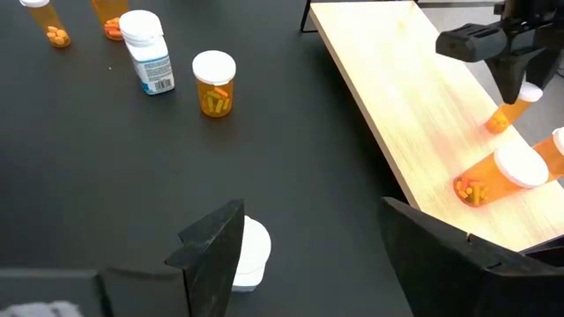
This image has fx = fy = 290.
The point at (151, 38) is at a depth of 29.5 centimeters.
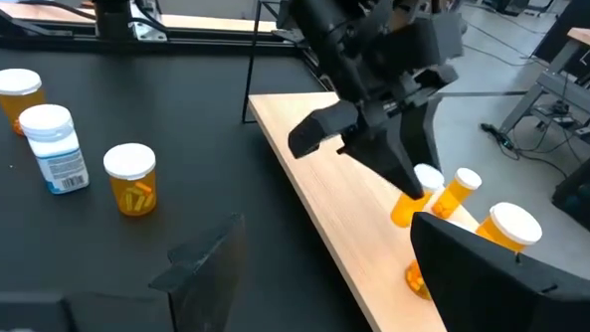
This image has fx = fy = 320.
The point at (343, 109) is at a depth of 23.0 centimeters.
